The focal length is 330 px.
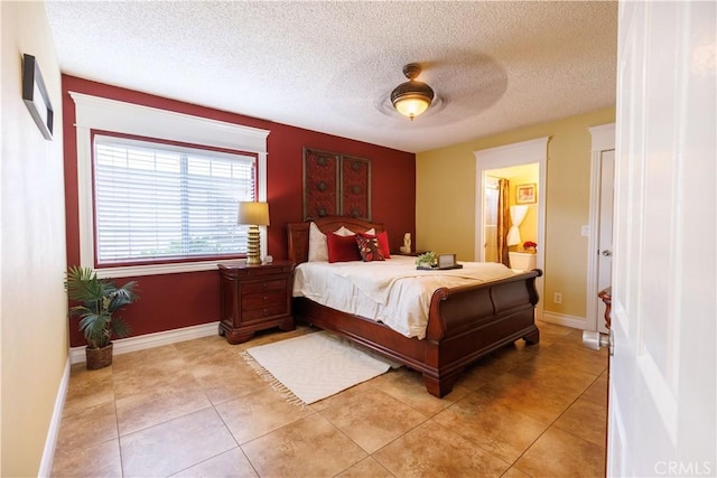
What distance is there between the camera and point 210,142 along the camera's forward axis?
3.50 meters

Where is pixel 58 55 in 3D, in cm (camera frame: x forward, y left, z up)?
(244, 225, 138)

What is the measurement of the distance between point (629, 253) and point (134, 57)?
3.22 meters

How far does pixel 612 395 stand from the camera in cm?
87

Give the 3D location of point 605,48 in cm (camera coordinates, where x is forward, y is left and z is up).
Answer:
(232, -176, 135)

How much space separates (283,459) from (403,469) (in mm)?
605

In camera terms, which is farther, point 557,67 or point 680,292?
point 557,67

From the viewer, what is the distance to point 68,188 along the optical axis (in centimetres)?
278

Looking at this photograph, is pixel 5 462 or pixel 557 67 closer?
pixel 5 462

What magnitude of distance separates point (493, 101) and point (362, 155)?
6.83 feet

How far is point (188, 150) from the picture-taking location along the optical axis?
11.1 ft

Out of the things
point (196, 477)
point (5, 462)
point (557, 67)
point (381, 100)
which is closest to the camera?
point (5, 462)

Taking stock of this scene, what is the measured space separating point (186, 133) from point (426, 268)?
278 centimetres

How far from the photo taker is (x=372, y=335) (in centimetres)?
278

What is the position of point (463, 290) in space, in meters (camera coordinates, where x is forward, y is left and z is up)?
(2.37, -0.76, -0.37)

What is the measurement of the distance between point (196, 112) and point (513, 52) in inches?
119

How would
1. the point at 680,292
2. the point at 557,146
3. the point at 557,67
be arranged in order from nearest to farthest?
the point at 680,292 < the point at 557,67 < the point at 557,146

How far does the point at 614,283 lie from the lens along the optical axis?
0.87 meters

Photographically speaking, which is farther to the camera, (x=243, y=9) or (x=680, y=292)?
(x=243, y=9)

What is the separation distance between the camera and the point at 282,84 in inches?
115

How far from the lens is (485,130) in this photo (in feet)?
13.8

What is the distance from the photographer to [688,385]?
349 millimetres

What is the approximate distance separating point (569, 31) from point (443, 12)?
89 centimetres
